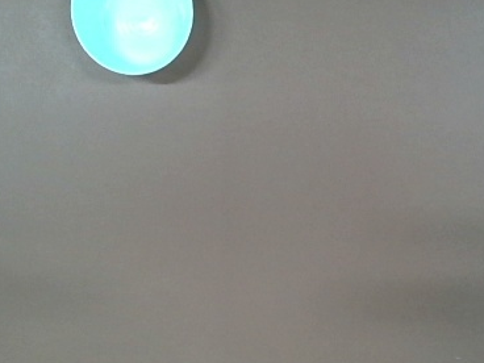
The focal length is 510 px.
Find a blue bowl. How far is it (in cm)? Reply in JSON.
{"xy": [133, 12], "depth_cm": 52.9}
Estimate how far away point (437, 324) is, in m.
0.572
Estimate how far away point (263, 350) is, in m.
0.582
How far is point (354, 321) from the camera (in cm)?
57.5
